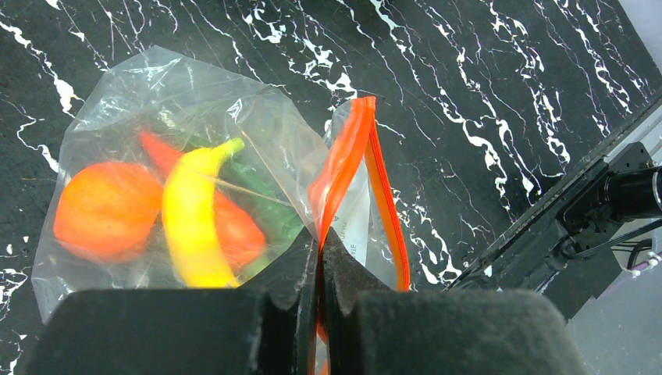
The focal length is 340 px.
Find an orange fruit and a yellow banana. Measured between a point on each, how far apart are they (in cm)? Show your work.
Orange fruit: pixel (108, 206), depth ≈ 26.2 cm
Yellow banana: pixel (203, 269), depth ≈ 25.5 cm
Difference in the image plane ≈ 9.0 cm
Depth difference = 26.2 - 25.5 = 0.7 cm
Straight-line distance = √(difference in the image plane² + depth difference²) = √(9.0² + 0.7²) = 9.0 cm
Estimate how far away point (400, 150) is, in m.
0.362
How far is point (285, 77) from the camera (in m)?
0.334
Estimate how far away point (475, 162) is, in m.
0.390
